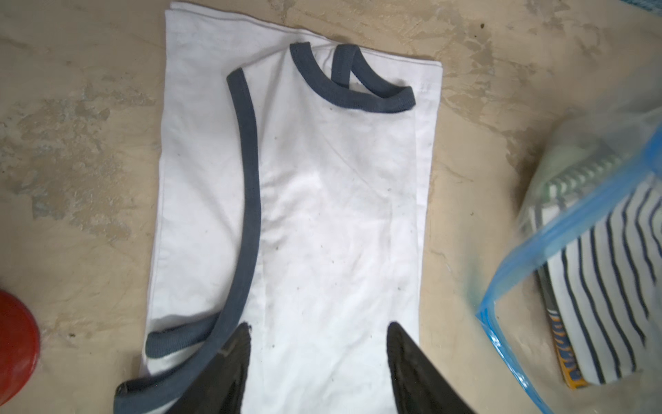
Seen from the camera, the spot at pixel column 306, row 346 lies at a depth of 0.201 metres.
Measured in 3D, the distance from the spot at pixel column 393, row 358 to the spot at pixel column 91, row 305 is 0.235 metres.
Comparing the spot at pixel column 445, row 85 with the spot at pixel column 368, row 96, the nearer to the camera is the spot at pixel column 368, row 96.
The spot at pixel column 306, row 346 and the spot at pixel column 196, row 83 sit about 0.233 metres from each other.
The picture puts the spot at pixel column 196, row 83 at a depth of 0.200 metres.
